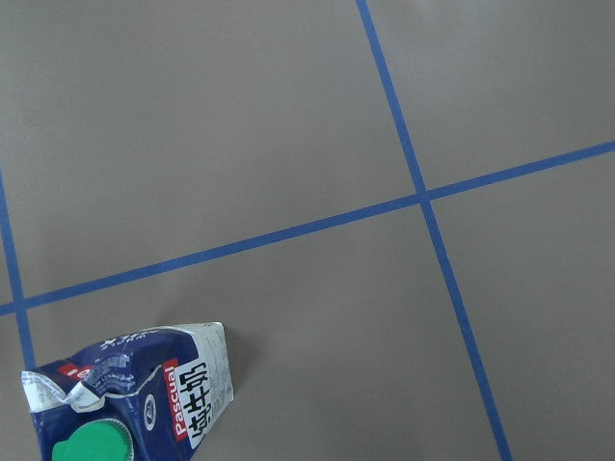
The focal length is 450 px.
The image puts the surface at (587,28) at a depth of 47.3 cm.
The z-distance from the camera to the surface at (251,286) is 42.8 cm.
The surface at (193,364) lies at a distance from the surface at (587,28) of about 51.1 cm.
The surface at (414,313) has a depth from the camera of 42.7 cm.
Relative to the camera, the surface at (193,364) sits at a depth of 30.0 cm.
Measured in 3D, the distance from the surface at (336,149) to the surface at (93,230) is 25.0 cm.
